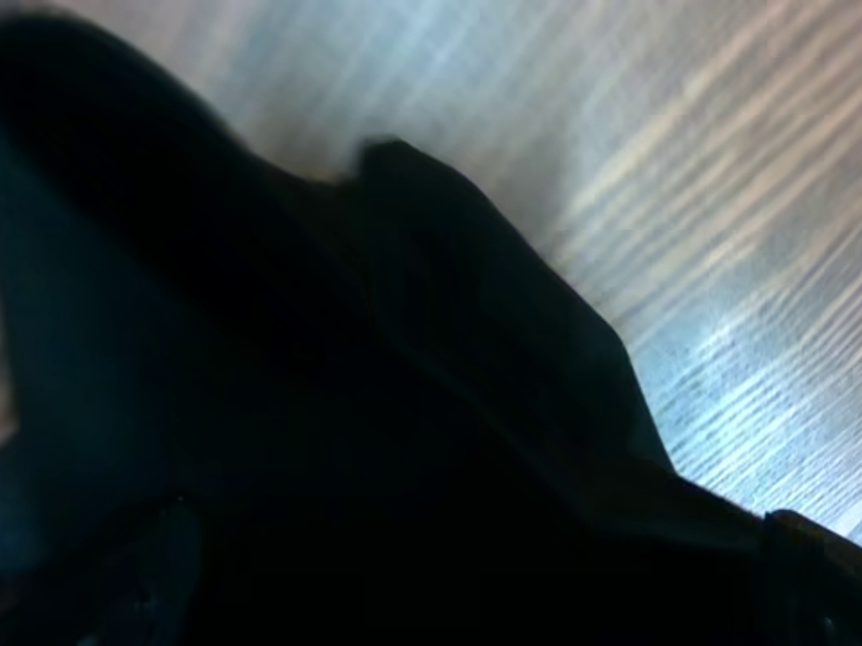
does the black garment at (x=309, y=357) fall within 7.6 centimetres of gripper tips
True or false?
false
